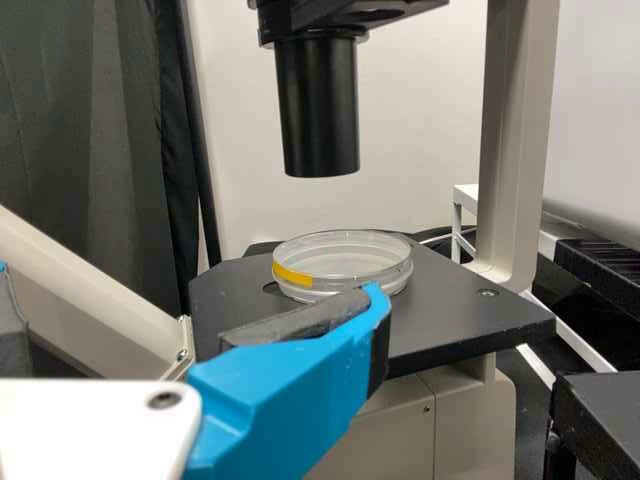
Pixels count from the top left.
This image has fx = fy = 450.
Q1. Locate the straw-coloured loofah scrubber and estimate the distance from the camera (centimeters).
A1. No straw-coloured loofah scrubber in view.

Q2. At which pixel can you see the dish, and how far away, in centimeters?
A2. (x=342, y=264), 26.2cm

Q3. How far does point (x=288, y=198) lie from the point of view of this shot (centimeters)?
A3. 100.4cm.

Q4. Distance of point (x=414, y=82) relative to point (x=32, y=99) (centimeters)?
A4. 69.5cm.

